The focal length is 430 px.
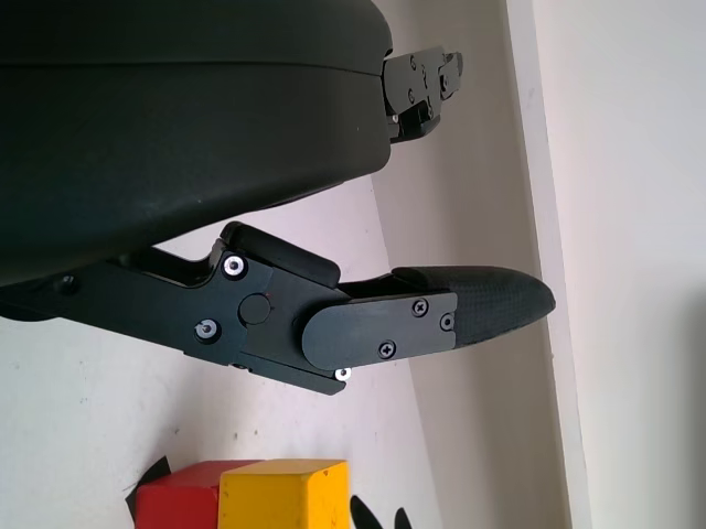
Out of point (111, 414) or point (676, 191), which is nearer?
point (111, 414)

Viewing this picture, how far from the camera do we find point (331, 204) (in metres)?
0.40

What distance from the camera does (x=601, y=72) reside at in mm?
408

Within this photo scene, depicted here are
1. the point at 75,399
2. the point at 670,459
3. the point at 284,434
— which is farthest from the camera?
the point at 670,459

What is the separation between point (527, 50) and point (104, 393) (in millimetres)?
427

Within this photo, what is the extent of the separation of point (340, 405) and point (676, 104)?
0.42 meters

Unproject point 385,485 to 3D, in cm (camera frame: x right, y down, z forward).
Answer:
(3.6, 24.2, 46.3)

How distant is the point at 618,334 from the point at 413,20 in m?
0.42

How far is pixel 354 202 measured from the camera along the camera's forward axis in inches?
17.54

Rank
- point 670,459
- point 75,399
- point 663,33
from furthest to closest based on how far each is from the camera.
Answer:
point 670,459 > point 663,33 > point 75,399

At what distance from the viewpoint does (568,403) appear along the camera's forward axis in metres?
0.54

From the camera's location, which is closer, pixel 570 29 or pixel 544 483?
pixel 570 29

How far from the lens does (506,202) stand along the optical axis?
0.46 meters

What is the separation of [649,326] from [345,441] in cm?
37.1

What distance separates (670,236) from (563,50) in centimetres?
22.4

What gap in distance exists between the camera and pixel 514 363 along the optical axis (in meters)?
0.54

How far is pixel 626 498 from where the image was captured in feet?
1.93

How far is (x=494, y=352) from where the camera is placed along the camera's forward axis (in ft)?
1.78

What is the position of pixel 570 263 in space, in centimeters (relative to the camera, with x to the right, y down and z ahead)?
(24.5, 0.3, 48.3)

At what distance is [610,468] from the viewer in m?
0.58

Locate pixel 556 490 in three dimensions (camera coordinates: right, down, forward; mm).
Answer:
(289, 326, 606)

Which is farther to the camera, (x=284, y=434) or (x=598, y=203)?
(x=598, y=203)

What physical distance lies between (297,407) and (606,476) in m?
0.50
